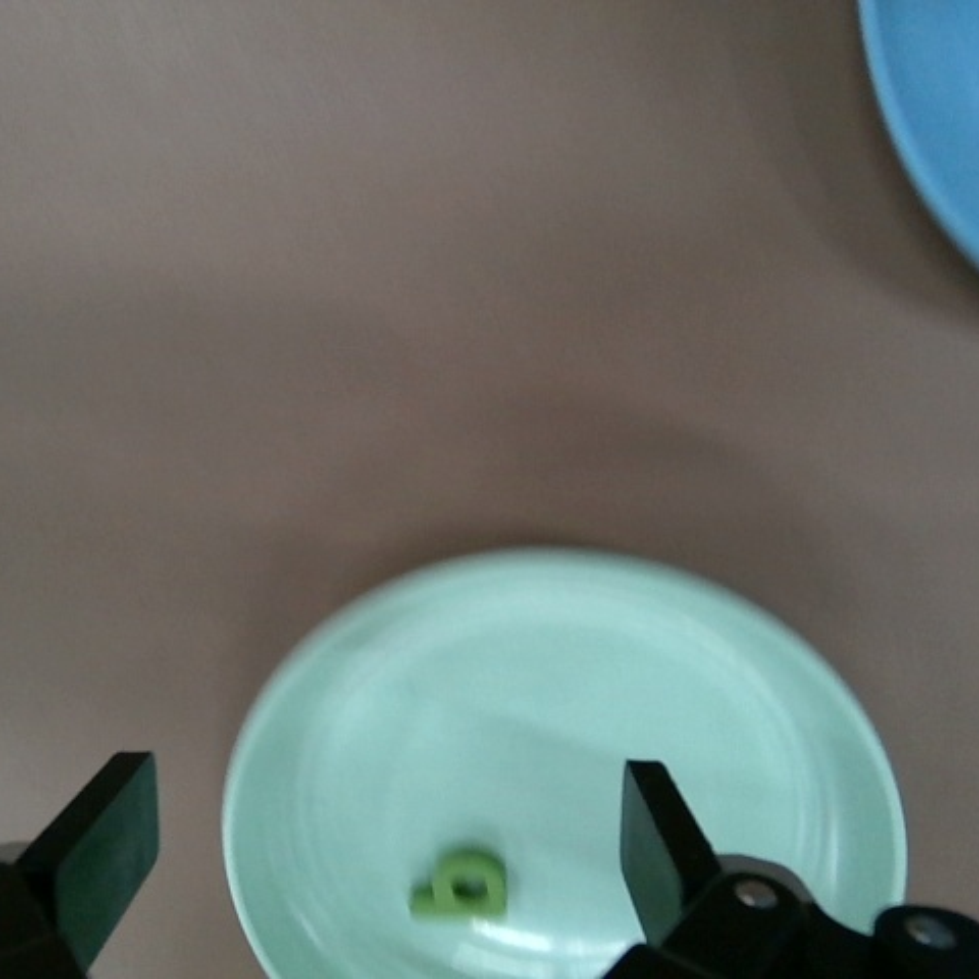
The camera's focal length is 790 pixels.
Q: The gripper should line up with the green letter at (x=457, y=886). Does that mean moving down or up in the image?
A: Down.
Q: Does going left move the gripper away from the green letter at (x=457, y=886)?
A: Yes.
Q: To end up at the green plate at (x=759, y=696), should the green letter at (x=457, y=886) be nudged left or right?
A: Right.
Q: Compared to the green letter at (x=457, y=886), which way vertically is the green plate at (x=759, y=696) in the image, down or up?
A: Up.
